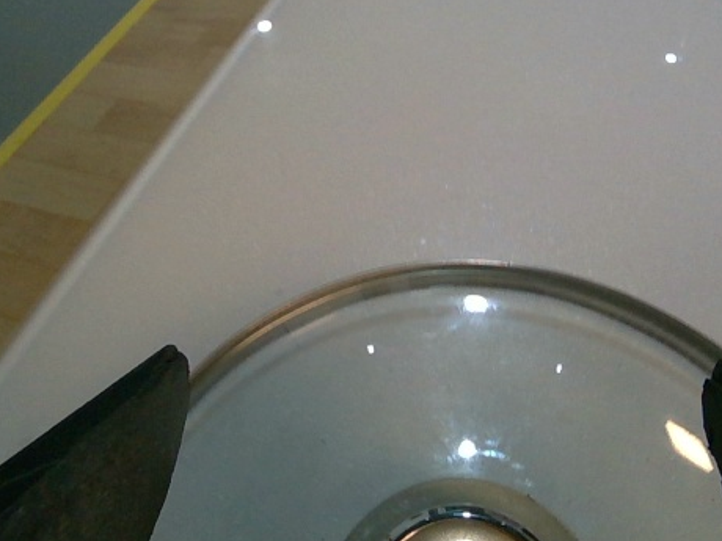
**Question:** what depth is the spot at pixel <146, 469> at
**Answer:** 8.9 centimetres.

**Question:** What's the range from the camera to the spot at pixel <258, 68>?
**Answer:** 35.4 centimetres.

**Question:** What's the spatial distance between the spot at pixel <217, 83> and the spot at pixel <565, 126>?
**Answer:** 19.0 centimetres.

**Question:** Can you measure the spot at pixel <258, 68> to the spot at pixel <590, 36>?
**Answer:** 18.7 centimetres.

**Question:** need distance the spot at pixel <645, 325> to the spot at pixel <628, 118>
**Answer:** 12.1 centimetres.

**Question:** What's the range from the camera to the spot at pixel <590, 36>?
**Answer:** 33.6 centimetres.

**Question:** Tell me how far into the scene the spot at pixel <217, 83> sits, measured from the camera.
**Answer:** 35.0 centimetres.

